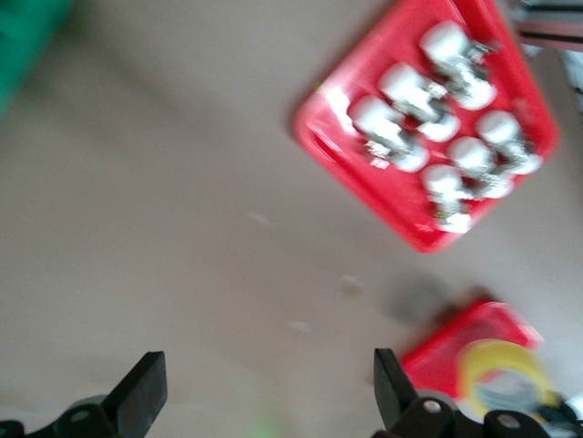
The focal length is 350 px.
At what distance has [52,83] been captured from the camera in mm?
360

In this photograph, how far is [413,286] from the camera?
65.5 centimetres

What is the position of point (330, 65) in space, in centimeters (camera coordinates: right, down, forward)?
(4.2, -18.5, 41.2)

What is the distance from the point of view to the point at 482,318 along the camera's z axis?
2.297ft

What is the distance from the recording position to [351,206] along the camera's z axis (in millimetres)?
528

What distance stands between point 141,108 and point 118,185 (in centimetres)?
10.2

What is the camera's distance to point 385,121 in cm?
44.5

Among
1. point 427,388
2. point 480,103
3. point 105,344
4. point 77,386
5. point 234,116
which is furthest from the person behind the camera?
point 427,388

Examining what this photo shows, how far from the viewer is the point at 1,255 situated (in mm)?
446

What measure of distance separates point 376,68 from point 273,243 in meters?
0.275

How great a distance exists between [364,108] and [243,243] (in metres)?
0.251

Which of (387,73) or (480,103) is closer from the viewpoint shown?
(387,73)

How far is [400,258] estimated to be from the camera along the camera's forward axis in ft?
1.995

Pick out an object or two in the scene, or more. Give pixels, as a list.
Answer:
- tape [506, 370]

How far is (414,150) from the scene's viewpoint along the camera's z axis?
1.566 ft

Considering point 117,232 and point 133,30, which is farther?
point 117,232

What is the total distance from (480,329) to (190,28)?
2.416ft

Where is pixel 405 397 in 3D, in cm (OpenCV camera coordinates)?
(3.6, 5.6, 11.3)
